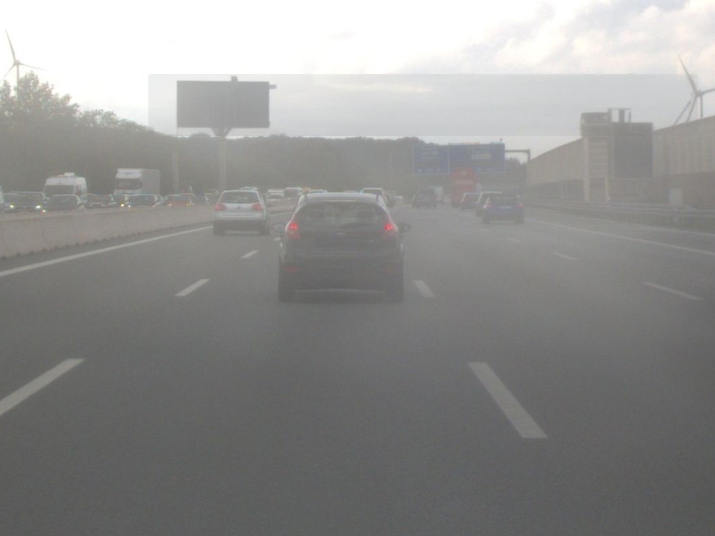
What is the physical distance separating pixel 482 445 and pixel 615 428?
1.37m

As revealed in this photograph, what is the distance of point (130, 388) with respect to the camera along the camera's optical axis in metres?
17.1

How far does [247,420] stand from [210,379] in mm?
3208

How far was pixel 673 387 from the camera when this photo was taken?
1753 cm

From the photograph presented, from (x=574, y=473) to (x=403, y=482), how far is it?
0.96 meters

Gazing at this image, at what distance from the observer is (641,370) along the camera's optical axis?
19059 mm

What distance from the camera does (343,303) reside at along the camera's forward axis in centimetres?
2886

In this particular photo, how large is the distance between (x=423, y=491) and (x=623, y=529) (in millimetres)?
1495

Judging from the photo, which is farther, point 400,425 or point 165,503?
point 400,425

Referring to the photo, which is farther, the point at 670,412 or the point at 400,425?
the point at 670,412

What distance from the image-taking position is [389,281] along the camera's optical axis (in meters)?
28.4

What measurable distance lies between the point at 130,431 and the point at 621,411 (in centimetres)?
352

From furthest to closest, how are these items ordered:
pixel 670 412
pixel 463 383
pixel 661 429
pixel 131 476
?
pixel 463 383, pixel 670 412, pixel 661 429, pixel 131 476

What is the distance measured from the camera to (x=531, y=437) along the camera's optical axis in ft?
45.6

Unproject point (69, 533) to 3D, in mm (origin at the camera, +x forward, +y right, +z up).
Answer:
(9979, -1256, -1150)

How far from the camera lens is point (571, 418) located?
15058mm

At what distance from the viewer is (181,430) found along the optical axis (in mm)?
14144

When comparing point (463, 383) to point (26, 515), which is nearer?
point (26, 515)

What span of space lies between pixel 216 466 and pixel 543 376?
6.38 m

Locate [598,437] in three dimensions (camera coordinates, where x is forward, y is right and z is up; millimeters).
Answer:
(13925, 1464, -1021)

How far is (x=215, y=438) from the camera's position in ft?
45.1

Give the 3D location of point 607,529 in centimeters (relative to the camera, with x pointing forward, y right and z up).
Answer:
(1012, 110, -115)

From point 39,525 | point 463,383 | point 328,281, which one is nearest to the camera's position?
point 39,525
